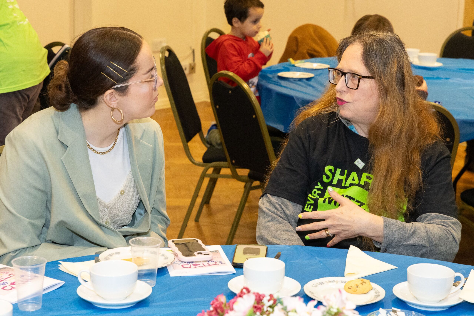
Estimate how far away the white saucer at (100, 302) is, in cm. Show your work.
Endpoints: (78, 294), (152, 288)
True size ≈ 14.3 cm
Size in pixels = sqrt((152 - 78)^2 + (294 - 288)^2) = 74 px
Focal length ≈ 910 px
Depth = focal length * true size / size in pixels = 910 * 14.3 / 74 = 175.9 cm
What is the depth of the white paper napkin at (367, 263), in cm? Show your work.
Endpoints: (350, 245), (396, 268)
True size ≈ 11.1 cm
Size in pixels = sqrt((396 - 350)^2 + (268 - 245)^2) = 51 px
Depth = focal length * true size / size in pixels = 910 * 11.1 / 51 = 198.1 cm
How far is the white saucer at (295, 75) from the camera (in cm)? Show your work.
Endpoints: (277, 74), (314, 74)
True size ≈ 17.0 cm
Size in pixels = 314 - 277 = 37 px
Depth = focal length * true size / size in pixels = 910 * 17.0 / 37 = 418.1 cm
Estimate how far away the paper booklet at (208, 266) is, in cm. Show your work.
Endpoints: (167, 266), (231, 263)
True size ≈ 13.6 cm
Size in pixels = sqrt((231 - 167)^2 + (266 - 263)^2) = 64 px
Depth = focal length * true size / size in pixels = 910 * 13.6 / 64 = 193.4 cm
